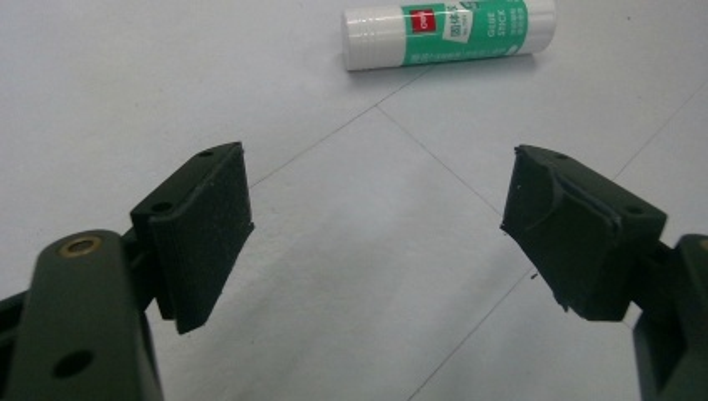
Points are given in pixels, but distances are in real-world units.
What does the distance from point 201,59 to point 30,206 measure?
0.10 meters

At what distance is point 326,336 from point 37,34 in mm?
208

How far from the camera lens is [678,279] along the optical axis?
2.42 inches

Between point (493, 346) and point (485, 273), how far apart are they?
0.080 ft

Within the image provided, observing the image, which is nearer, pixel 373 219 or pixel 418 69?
pixel 373 219

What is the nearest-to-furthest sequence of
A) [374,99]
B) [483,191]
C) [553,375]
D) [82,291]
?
[82,291] < [553,375] < [483,191] < [374,99]

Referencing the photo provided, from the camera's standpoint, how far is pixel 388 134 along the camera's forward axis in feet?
0.51

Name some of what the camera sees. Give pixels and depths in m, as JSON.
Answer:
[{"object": "glue stick", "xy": [450, 32], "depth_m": 0.158}]

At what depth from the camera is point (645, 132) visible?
0.16 m

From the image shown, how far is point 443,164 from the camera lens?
0.15 meters

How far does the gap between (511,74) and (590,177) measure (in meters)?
0.11

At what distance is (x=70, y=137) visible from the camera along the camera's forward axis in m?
0.15

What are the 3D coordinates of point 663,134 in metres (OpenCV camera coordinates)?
(0.135, -0.028, 0.156)

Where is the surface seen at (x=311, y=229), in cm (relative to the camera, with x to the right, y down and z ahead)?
(-1.5, 1.1, 13.6)

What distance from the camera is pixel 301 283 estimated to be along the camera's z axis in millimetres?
126

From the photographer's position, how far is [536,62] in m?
0.18

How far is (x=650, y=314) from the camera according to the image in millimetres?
67

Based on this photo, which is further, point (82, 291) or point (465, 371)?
point (465, 371)
